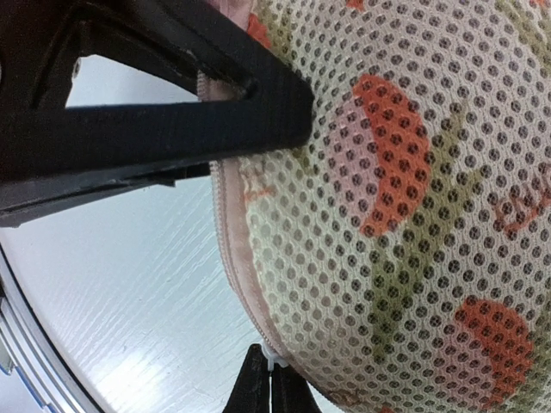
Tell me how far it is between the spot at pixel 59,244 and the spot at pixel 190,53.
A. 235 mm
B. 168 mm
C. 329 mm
B

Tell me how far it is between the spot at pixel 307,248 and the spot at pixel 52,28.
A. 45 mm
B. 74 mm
B

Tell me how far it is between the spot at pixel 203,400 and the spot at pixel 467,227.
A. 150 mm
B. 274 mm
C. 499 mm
A

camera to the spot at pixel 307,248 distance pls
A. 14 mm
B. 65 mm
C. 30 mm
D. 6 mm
B

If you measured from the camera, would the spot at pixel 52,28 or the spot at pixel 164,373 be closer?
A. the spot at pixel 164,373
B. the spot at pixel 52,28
B

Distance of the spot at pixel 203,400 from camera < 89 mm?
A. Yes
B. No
B

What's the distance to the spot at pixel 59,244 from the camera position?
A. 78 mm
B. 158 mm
B

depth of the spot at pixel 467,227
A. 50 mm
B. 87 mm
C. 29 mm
A

